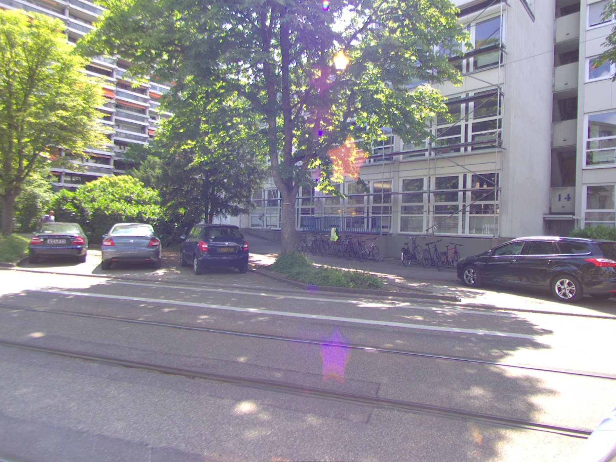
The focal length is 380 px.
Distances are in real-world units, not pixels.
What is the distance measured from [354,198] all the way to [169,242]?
12.3 m

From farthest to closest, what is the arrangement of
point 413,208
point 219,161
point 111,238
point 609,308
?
point 413,208 > point 219,161 > point 111,238 > point 609,308

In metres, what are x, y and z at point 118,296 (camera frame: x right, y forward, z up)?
(-3.74, 7.61, -1.25)

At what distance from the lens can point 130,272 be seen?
11.5 meters

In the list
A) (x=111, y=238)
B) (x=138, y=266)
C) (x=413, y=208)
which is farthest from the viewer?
(x=413, y=208)

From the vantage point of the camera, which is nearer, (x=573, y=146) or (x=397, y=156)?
(x=397, y=156)

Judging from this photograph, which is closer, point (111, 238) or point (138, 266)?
point (111, 238)

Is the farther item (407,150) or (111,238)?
(407,150)

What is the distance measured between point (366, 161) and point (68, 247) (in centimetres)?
1506

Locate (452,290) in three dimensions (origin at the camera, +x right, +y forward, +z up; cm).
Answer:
(373, 981, -146)

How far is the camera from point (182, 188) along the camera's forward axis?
702 inches

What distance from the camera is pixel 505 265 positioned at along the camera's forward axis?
10259mm

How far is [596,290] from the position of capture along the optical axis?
845 centimetres

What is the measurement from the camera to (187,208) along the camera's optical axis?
1818 cm

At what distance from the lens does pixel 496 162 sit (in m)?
17.3

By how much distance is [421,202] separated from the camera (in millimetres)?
19437

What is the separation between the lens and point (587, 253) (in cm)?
861

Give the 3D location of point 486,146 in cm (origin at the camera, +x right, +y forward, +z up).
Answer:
(821, 1748, 373)

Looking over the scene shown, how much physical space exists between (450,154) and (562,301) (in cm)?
1110

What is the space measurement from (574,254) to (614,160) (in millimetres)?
15175

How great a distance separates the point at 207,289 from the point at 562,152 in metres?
24.7

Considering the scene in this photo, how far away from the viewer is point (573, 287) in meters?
8.78

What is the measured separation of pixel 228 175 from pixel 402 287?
10543mm
